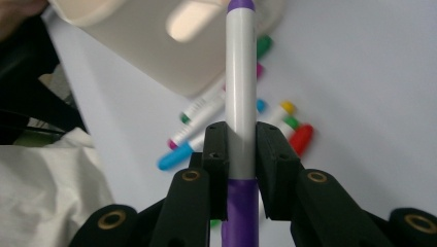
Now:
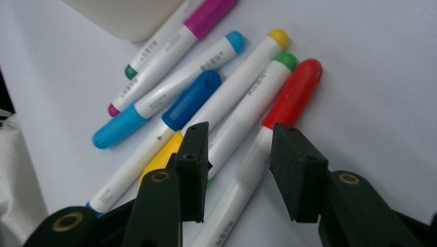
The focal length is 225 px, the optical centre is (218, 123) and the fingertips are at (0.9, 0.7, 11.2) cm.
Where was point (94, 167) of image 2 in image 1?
[155, 183]
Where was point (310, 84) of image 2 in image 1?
[306, 140]
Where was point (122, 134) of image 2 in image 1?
[178, 161]
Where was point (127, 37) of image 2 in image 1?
[182, 92]
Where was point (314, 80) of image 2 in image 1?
[308, 138]
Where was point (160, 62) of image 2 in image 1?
[207, 114]
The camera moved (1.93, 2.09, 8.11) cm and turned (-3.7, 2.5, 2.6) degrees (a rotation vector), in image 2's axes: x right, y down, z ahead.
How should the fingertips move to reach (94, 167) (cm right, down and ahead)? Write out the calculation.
In image 1: (155, 183)
Lens distortion: small
Corrected for the turn = (155, 183) rotated by (3.7, -2.5, -2.6) degrees = (148, 171)
Parallax in x = 148 - 94 = 54 px
Pixels from centre = 148 - 218 = -70 px
Depth = (focal length * move right - pixels from centre * move ahead) / parallax = (225 * 1.93 - (-70) * 8.11) / 54 = (434.25 - (-567.7)) / 54 = 1001.95 / 54 = 18.6 cm
Right of the camera = (x - centre x) * depth / focal length = (94 - 218) * 18.6 / 225 = -10.3 cm
Down from the camera = (y - centre y) * depth / focal length = (167 - 123) * 18.6 / 225 = 3.6 cm
From the fingertips = (right, down, depth) - fingertips = (-10.3, 3.6, 18.6) - (0.9, 0.7, 11.2) = (-11.2, 2.9, 7.4) cm
Is that point where the fingertips would close? no
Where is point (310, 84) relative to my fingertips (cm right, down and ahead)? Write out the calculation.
In image 1: (306, 140)
Lens distortion: small
Corrected for the turn = (306, 140) rotated by (3.7, -2.5, -2.6) degrees = (295, 122)
Parallax in y = 122 - 84 = 38 px
Pixels from centre = 122 - 123 = -1 px
Depth = (focal length * move down - pixels from centre * move ahead) / parallax = (225 * 2.09 - (-1) * 8.11) / 38 = (470.25 - (-8.11)) / 38 = 478.36 / 38 = 12.6 cm
Right of the camera = (x - centre x) * depth / focal length = (310 - 218) * 12.6 / 225 = 5.2 cm
Down from the camera = (y - centre y) * depth / focal length = (84 - 123) * 12.6 / 225 = -2.2 cm
From the fingertips = (right, down, depth) - fingertips = (5.2, -2.2, 12.6) - (0.9, 0.7, 11.2) = (4.3, -2.9, 1.4) cm
Is that point where the fingertips would close? no
